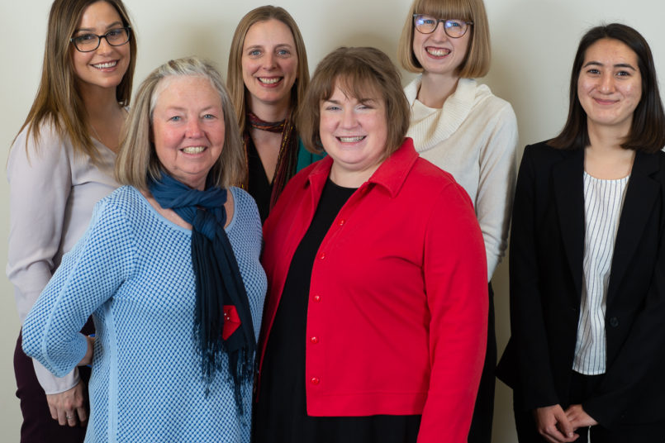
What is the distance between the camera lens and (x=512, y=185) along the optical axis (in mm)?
2440

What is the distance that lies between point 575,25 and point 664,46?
346 mm

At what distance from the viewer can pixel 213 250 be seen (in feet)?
5.75

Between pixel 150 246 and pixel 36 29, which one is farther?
pixel 36 29

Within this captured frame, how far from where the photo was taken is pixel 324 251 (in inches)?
71.5

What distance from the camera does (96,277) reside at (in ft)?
5.41

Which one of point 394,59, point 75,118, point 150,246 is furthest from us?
point 394,59

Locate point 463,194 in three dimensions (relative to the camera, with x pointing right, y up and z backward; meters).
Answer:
(0.33, 0.07, -1.80)

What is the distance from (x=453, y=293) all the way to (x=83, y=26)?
1.42 meters

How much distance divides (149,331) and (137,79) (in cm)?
197

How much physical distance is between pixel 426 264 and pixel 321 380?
0.39 metres

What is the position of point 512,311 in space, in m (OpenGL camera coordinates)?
(0.59, -0.30, -2.34)

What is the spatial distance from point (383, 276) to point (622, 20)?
1.67 metres

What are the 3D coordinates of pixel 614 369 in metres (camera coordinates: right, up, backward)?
(0.85, -0.45, -2.14)

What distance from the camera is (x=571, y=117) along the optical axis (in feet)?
7.55

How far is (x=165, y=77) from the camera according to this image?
1.79 meters

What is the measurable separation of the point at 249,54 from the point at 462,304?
1.32m

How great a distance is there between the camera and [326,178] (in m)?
1.99

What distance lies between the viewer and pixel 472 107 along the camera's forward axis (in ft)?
7.98

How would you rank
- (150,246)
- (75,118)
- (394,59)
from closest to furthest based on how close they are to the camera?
1. (150,246)
2. (75,118)
3. (394,59)

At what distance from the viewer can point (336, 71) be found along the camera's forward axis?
1853 millimetres

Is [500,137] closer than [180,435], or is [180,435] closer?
[180,435]
